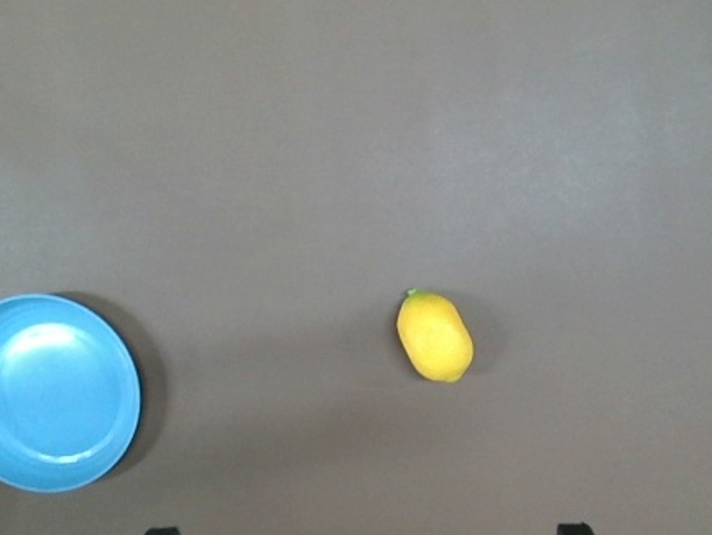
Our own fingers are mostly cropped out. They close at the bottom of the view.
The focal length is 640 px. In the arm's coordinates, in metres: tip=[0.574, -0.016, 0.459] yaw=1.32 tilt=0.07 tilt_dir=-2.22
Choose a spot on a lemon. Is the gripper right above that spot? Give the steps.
Lemon: pixel (433, 333)
Spot straight below the gripper: (426, 328)
Gap right in the picture ≈ 0.007 m
Gap up in the picture ≈ -0.003 m
Picture right, in the arm's axes = (cos(yaw), sin(yaw)) = (cos(1.32), sin(1.32)) = (0.248, 0.969)
Picture up, in the arm's axes = (-sin(yaw), cos(yaw)) = (-0.969, 0.248)
Move = gap right × picture right + gap up × picture up = 0.007 × (0.248, 0.969) + (-0.003) × (-0.969, 0.248) = (0.005, 0.006) m
Goal = tip + move = (0.574, -0.016) + (0.005, 0.006) = (0.579, -0.010) m
Length of the move = √(0.005² + 0.006²) = 0.008 m
Lined up (within 0.02 m)? 0.008 < 0.02, so yes
